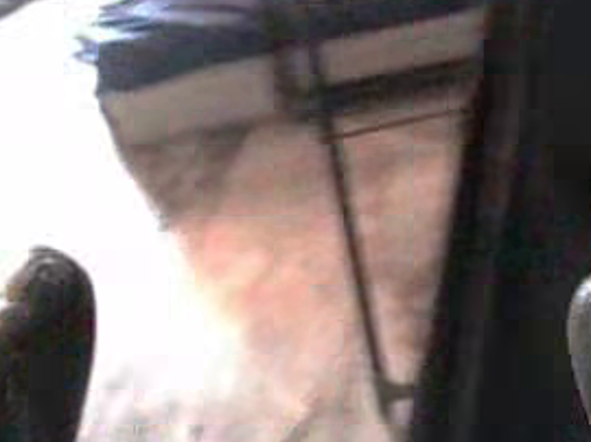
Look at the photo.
Between the spot at pixel x=5, y=364 and the spot at pixel x=224, y=346, the one that comes first in depth is the spot at pixel x=5, y=364.
The camera depth at the spot at pixel x=532, y=84 is 0.394 meters.
In this photo, of the spot at pixel x=230, y=364 and the spot at pixel x=20, y=335, the one closer to the camera is the spot at pixel x=20, y=335.
The depth of the spot at pixel x=211, y=401 is 1.055 meters.
Along the camera's viewing axis, the spot at pixel x=134, y=416 is 1.055 meters out.
distance from the spot at pixel x=134, y=416 to the spot at pixel x=5, y=364 is roughly 1.022 meters
